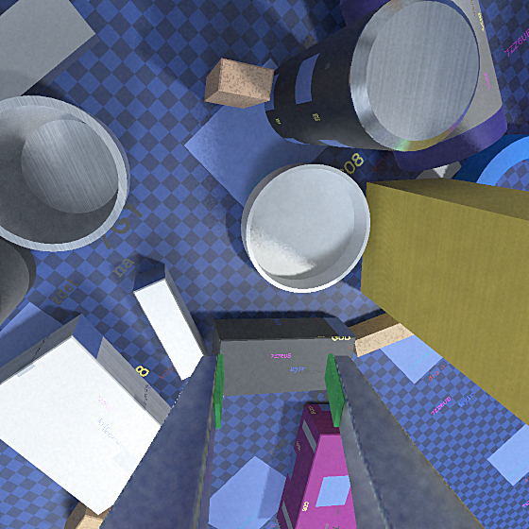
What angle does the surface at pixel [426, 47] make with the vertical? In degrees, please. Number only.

90

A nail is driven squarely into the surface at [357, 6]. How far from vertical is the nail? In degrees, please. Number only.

77

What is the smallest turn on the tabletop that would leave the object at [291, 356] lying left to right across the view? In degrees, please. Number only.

6

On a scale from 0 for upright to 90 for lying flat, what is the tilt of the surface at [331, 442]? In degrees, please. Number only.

90

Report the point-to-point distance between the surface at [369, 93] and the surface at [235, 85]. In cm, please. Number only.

7.5

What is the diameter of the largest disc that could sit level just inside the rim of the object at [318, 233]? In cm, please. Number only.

8.5

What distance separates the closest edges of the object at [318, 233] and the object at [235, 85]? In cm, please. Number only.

4.5

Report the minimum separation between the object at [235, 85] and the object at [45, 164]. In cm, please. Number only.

5.5

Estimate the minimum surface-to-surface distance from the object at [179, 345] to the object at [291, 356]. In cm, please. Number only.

0.5

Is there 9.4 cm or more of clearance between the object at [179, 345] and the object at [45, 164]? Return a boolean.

False

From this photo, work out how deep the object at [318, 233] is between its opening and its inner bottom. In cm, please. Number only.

1.9

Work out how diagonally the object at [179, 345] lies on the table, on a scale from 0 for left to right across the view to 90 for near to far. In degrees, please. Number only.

70

